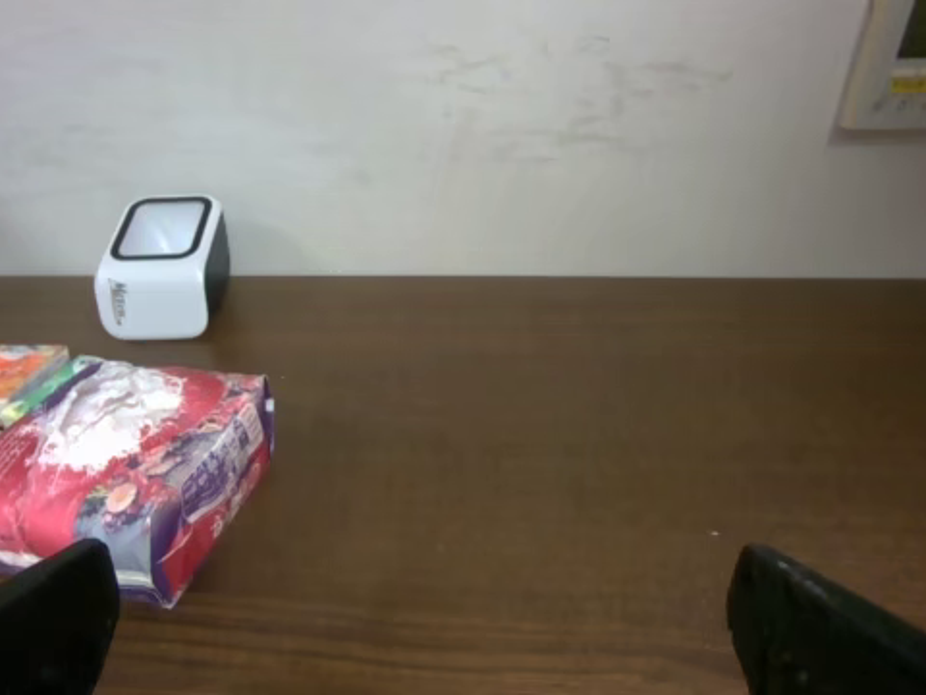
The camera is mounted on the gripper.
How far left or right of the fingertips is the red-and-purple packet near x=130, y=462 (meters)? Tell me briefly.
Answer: Measured left/right from the fingertips, the red-and-purple packet near x=130, y=462 sits 0.138 meters to the left.
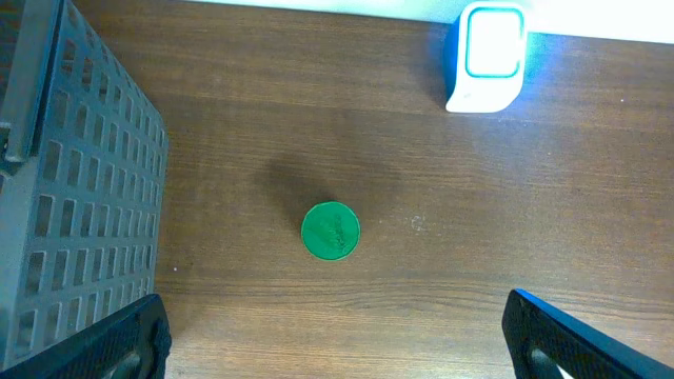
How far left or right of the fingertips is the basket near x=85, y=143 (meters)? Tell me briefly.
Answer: Measured left/right from the fingertips, the basket near x=85, y=143 sits 0.189 meters to the left.
